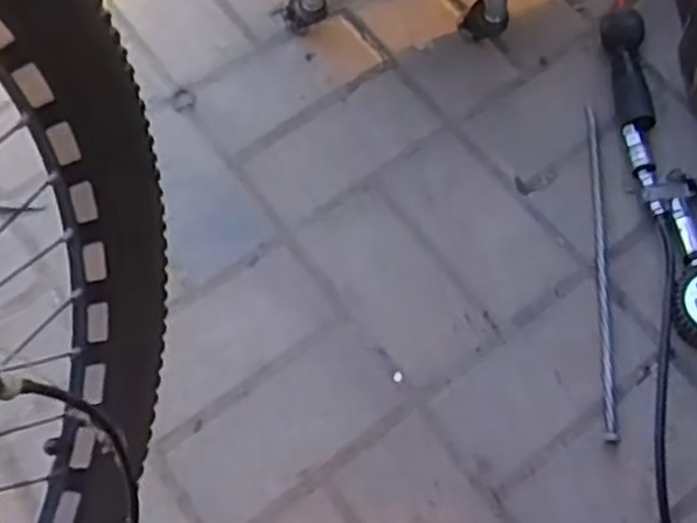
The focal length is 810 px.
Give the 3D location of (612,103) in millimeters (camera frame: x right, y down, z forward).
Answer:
(255, -152, 755)

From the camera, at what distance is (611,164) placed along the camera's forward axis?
2.434 ft

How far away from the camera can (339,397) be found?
0.699 meters

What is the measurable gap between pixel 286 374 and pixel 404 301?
0.121 m

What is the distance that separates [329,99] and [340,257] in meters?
0.171

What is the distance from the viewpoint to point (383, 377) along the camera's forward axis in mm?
703

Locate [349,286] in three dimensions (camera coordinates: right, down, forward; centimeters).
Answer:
(0.3, 2.2, 74.1)

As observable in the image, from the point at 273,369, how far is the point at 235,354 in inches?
1.46

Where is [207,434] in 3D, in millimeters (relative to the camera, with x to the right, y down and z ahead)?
(-115, 144, 695)

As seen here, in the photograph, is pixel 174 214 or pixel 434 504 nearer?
pixel 434 504

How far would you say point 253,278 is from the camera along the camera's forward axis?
2.465 ft

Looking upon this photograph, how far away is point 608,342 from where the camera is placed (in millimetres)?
682

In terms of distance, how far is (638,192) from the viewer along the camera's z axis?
71.9cm

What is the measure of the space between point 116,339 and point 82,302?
0.123 ft

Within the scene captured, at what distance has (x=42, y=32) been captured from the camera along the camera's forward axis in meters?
0.384

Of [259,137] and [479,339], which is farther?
[259,137]

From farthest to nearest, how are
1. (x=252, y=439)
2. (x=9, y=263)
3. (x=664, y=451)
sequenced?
(x=9, y=263) > (x=252, y=439) > (x=664, y=451)

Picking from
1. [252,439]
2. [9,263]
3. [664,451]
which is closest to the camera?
[664,451]

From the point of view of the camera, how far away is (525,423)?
671 millimetres

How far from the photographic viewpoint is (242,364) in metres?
0.717

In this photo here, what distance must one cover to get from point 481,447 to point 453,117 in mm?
328

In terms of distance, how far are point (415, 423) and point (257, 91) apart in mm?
370

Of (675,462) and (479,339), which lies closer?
(675,462)
